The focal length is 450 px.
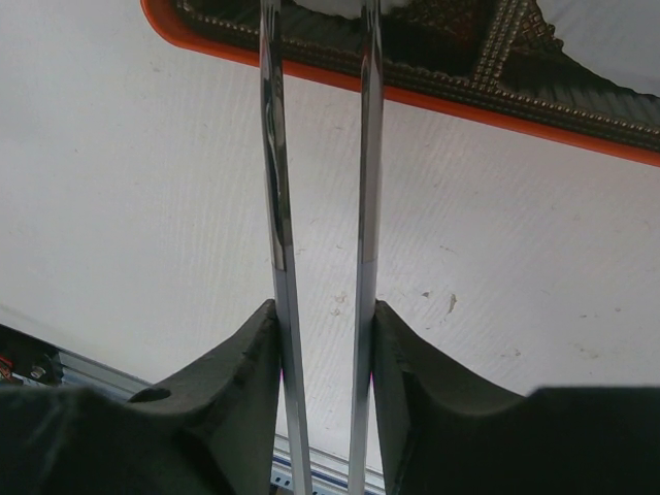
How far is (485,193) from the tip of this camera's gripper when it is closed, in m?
0.11

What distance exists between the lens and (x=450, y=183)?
0.697ft

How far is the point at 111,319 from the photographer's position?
362 mm

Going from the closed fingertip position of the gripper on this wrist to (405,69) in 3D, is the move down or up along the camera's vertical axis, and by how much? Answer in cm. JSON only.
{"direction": "up", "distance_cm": 7.5}

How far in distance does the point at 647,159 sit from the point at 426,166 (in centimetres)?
9.3

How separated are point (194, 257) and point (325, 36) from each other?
182 mm

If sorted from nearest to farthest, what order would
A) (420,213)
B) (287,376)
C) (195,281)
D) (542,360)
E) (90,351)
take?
(287,376), (420,213), (542,360), (195,281), (90,351)

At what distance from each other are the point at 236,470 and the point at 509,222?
0.19 metres

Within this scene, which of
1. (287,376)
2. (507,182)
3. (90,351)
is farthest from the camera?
(90,351)

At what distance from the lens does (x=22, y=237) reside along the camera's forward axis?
12.68 inches

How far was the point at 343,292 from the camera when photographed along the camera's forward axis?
0.28 m

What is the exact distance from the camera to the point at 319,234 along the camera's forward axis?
0.827ft

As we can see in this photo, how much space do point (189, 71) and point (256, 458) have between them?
18.4 centimetres

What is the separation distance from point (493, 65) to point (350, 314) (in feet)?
0.61

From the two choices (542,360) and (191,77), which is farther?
(542,360)

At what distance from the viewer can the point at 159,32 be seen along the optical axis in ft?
0.45

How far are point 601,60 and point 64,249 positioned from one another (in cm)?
33.5

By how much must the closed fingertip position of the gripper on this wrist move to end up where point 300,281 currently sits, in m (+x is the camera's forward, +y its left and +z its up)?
(0.130, 0.018, -0.002)

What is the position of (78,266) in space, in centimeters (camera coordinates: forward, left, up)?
(32.7, 18.5, -1.4)

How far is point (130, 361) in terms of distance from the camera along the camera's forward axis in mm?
400

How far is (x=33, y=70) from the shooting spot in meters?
0.23

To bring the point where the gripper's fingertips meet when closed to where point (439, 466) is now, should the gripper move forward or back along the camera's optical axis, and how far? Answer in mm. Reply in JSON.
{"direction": "back", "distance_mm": 93}

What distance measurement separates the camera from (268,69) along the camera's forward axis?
0.14 metres

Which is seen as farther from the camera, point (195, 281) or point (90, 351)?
point (90, 351)

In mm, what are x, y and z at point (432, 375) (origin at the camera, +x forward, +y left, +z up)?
(82, -19, -24)

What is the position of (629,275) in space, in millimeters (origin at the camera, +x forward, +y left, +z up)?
(220, -150, -14)

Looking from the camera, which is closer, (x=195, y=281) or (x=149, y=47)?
(x=149, y=47)
